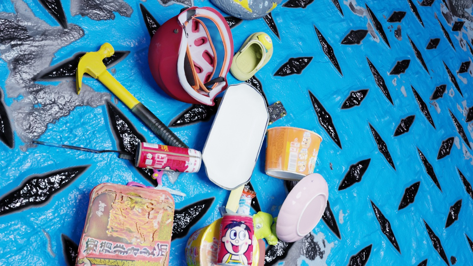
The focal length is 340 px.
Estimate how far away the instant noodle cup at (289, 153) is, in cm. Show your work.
Edge pixels: (265, 152), (318, 152)
Actual size across the view ≈ 13.7 cm
Size in the image = 318 − 265 = 53 px
Depth = focal length × actual size / size in the image = 340 × 13.7 / 53 = 87.9 cm
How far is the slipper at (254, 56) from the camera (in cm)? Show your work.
Edge pixels: (268, 35), (236, 78)
Actual size across the view ≈ 15.4 cm
Size in the image = √((268 − 236)² + (78 − 35)²) = 54 px
Depth = focal length × actual size / size in the image = 340 × 15.4 / 54 = 97.0 cm
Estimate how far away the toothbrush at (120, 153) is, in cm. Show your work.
Edge pixels: (33, 141), (134, 158)
Actual size across the view ≈ 20.6 cm
Size in the image = √((134 − 33)² + (158 − 141)²) = 102 px
Depth = focal length × actual size / size in the image = 340 × 20.6 / 102 = 68.7 cm
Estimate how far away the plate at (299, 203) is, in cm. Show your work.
Edge pixels: (322, 175), (283, 241)
Actual size across the view ≈ 18.9 cm
Size in the image = √((322 − 283)² + (241 − 175)²) = 77 px
Depth = focal length × actual size / size in the image = 340 × 18.9 / 77 = 83.5 cm
